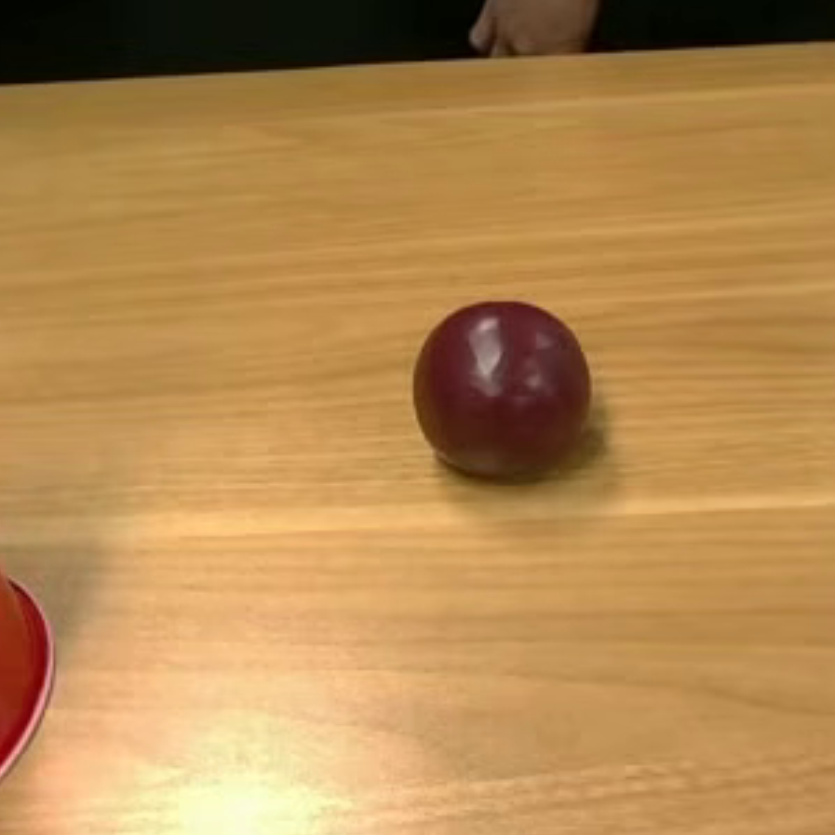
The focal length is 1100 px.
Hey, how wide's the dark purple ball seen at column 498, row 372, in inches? 2.0 in
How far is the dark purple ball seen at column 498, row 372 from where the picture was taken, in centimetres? 31.0 cm
